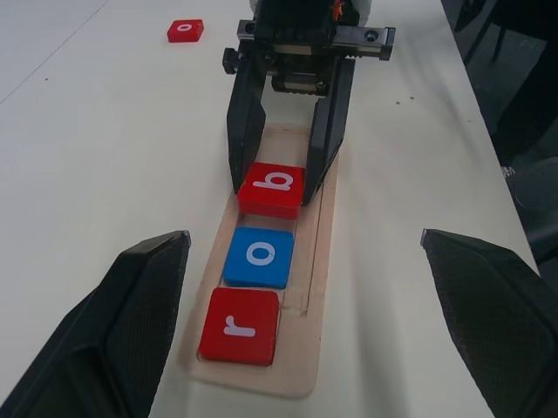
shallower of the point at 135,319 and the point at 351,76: the point at 135,319
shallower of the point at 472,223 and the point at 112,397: the point at 112,397
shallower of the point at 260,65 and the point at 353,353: the point at 353,353
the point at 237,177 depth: 17.5 centimeters
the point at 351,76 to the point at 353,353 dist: 13.4 centimeters
